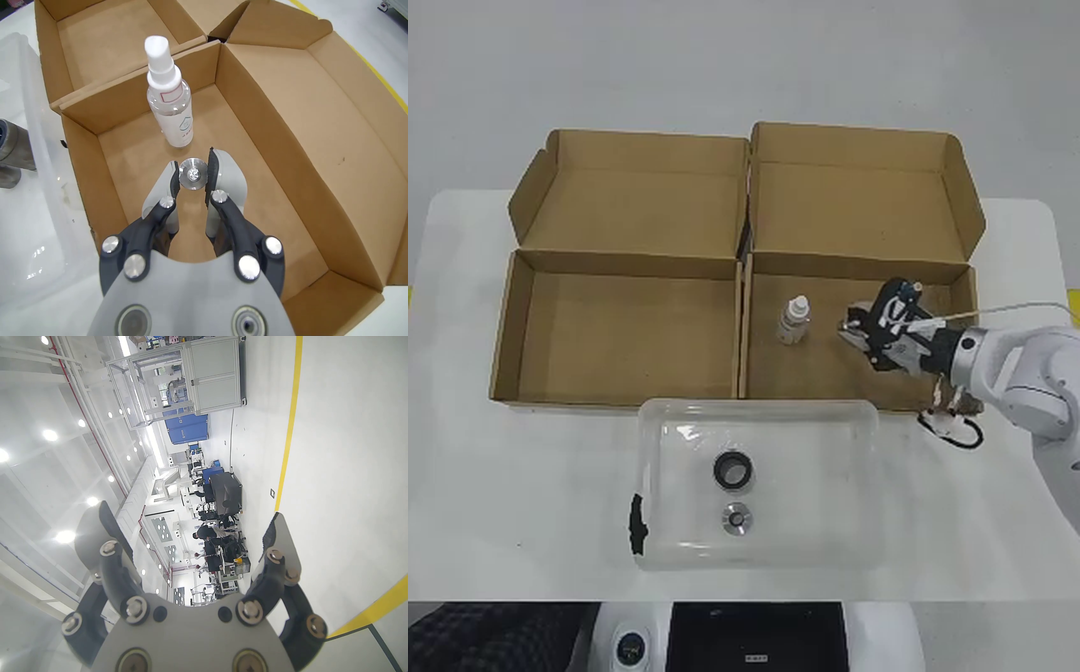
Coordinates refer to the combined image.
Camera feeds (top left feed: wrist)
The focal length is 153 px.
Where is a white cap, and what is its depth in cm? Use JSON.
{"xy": [159, 56], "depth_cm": 9.5}
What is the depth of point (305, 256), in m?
0.190
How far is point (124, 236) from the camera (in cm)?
7.4
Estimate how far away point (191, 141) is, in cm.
22.9
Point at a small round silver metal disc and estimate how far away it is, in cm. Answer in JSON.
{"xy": [192, 177], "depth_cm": 13.1}
